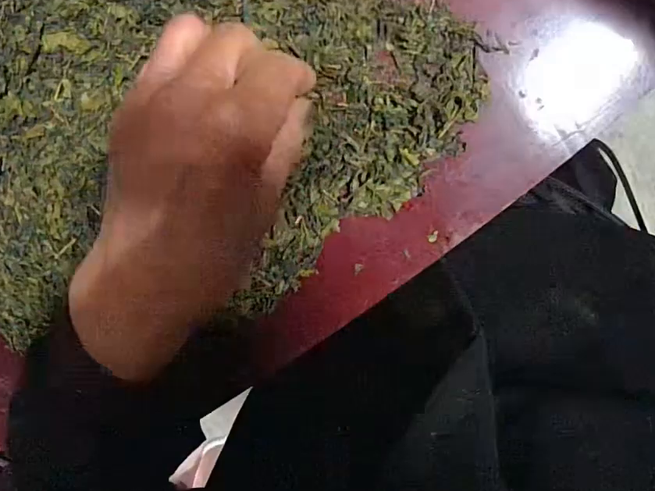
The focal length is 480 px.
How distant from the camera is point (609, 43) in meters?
0.21

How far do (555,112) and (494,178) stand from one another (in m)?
0.05

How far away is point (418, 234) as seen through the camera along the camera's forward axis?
0.25 metres

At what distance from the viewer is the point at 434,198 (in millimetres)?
244

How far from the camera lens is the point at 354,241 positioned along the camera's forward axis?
254 mm

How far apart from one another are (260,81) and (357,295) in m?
0.14

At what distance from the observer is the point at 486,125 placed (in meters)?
0.23

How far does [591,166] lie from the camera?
332 millimetres

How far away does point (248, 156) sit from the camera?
0.508 feet

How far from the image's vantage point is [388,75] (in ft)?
0.74

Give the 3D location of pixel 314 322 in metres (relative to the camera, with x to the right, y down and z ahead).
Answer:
(-0.007, 0.044, 0.272)

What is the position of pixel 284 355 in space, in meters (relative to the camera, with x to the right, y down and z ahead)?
(-0.026, 0.067, 0.286)

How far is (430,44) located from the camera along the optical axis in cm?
22.0

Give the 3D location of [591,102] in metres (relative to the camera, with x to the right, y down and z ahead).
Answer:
(0.141, -0.075, 0.221)
